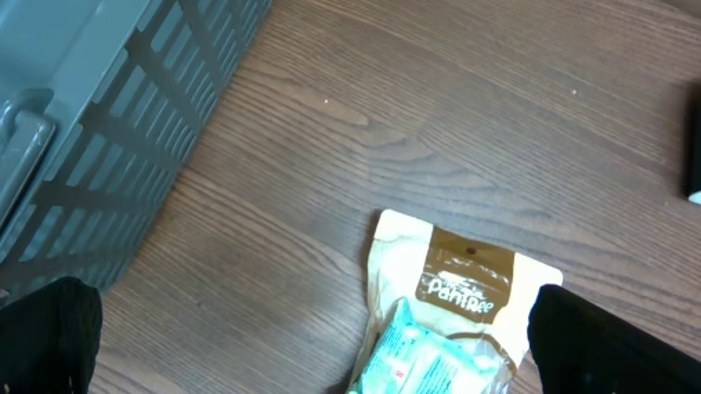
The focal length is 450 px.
Would you need to slide right to line up with the beige snack pouch at (466, 284)?
=> yes
Distance between end-effector fingertips and the grey plastic basket at (67, 11) in cm? No need to be exact. Reply in plain English.
=> The distance from the fingertips to the grey plastic basket at (67, 11) is 44cm.
How much reach is still needed along the approach axis to get level with the beige snack pouch at (466, 284) in cm? No need to be exact. Reply in plain English.
=> The beige snack pouch at (466, 284) lies ahead of the gripper tips, along the gripper axis, by 20cm.
